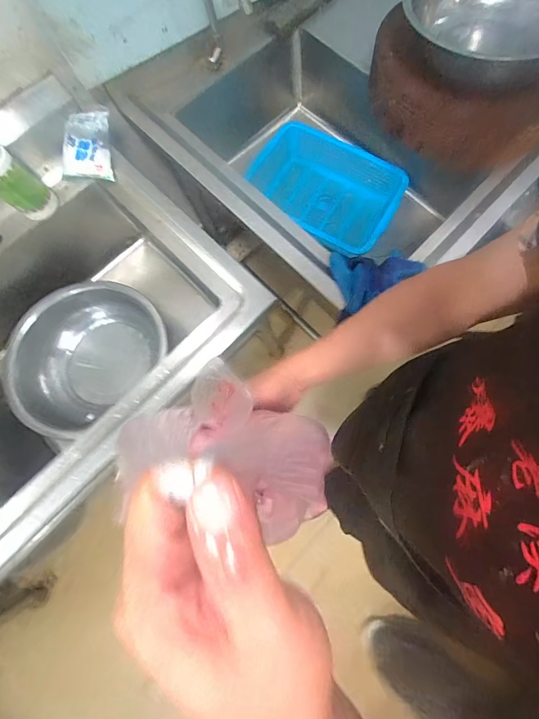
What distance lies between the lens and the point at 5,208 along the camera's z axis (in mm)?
789

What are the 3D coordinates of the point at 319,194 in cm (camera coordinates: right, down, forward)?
(15.7, -49.1, 98.2)

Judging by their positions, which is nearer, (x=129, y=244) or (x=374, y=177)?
(x=374, y=177)

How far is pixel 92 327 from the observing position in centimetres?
96.2

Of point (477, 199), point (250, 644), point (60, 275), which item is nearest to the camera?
point (250, 644)

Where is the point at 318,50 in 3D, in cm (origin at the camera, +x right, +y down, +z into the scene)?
(13.4, -81.1, 82.5)

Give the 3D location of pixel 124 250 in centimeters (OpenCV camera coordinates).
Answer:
(-38.7, -31.8, 102.2)

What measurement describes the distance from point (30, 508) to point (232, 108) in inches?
42.29

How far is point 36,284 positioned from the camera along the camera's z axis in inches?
39.08

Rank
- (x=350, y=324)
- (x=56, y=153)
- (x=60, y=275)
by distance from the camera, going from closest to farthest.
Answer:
1. (x=350, y=324)
2. (x=56, y=153)
3. (x=60, y=275)

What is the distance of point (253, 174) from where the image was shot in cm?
102.2

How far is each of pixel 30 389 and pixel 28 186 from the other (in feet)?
1.44

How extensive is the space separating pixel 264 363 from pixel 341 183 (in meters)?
0.61

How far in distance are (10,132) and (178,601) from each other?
900mm

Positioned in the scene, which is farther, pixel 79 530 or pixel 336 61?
pixel 79 530

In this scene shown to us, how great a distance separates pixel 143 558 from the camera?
149 mm

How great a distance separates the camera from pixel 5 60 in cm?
61.6

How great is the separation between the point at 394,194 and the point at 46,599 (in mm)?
1783

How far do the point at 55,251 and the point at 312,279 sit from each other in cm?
70.6

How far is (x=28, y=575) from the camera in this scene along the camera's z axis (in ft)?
4.72

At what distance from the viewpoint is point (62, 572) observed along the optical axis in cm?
150.9

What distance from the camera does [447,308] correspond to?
379 mm

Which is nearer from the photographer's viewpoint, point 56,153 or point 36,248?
point 56,153
